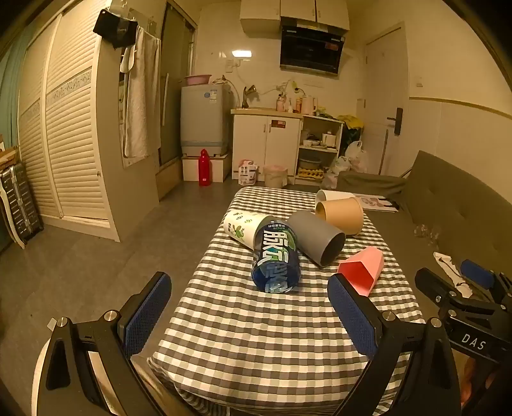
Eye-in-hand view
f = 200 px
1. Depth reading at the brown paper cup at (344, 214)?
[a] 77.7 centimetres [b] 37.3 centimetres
b
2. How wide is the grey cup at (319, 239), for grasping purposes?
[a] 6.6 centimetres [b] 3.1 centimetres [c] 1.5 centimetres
a
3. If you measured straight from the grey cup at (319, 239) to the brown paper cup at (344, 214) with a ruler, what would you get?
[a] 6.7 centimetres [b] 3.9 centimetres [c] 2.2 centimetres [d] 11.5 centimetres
d
